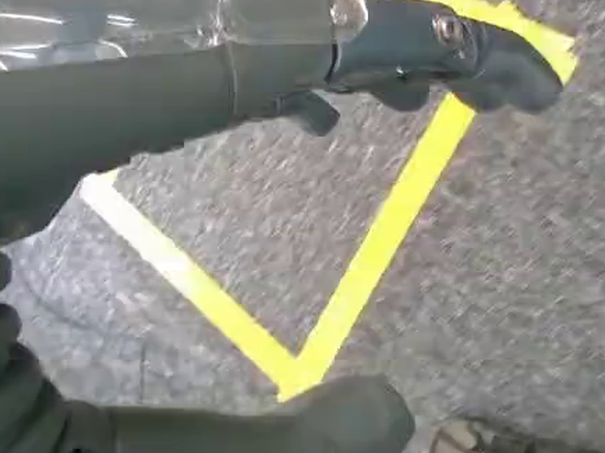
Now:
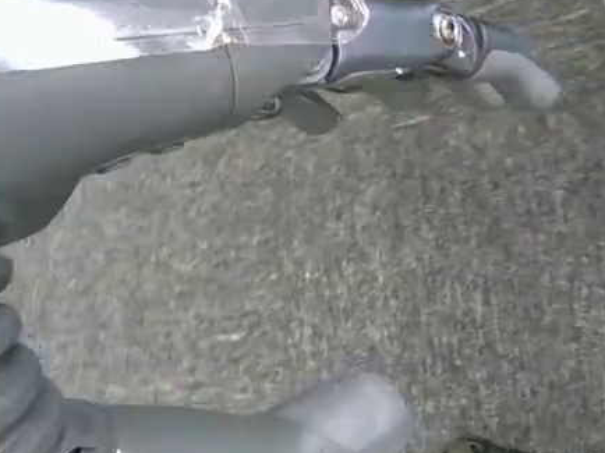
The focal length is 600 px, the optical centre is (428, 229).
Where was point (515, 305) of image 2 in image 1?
[503, 291]
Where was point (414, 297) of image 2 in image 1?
[403, 286]
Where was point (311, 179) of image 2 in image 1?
[296, 171]
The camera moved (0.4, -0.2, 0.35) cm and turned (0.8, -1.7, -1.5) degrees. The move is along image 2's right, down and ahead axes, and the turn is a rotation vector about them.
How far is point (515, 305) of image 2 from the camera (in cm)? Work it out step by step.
Match in image 1: (503, 291)
Lens distortion: small
Without the rotation = (503, 291) rotated by (-0.8, 1.7, 1.5) degrees = (520, 302)
Parallax in x = 520 − 515 = 5 px, too small to triangulate
Estimated depth ≈ 48.2 cm
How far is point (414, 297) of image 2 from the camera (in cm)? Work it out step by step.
Match in image 1: (403, 286)
Lens distortion: small
Without the rotation = (403, 286) rotated by (-0.8, 1.7, 1.5) degrees = (419, 294)
Parallax in x = 419 − 414 = 5 px, too small to triangulate
Estimated depth ≈ 51.5 cm
